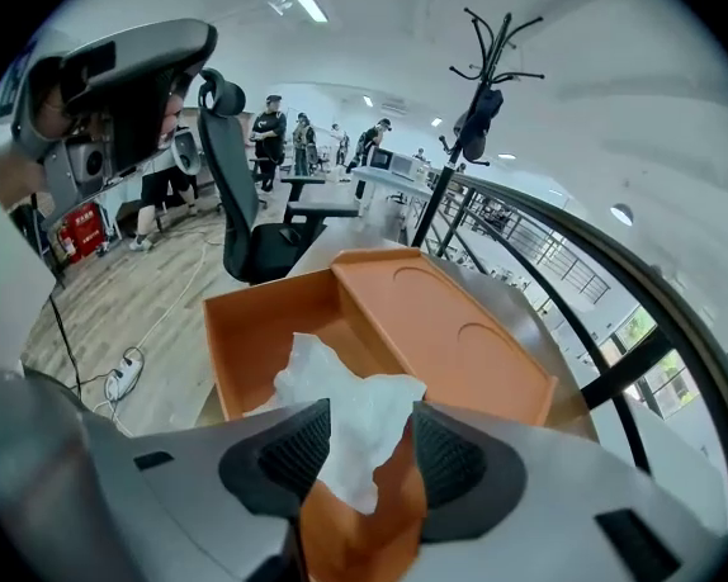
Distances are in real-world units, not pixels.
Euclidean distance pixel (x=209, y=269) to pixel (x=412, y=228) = 281.9 cm
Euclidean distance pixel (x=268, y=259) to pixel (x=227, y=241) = 19.2 cm
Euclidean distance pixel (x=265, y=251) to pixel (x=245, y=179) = 33.0 cm
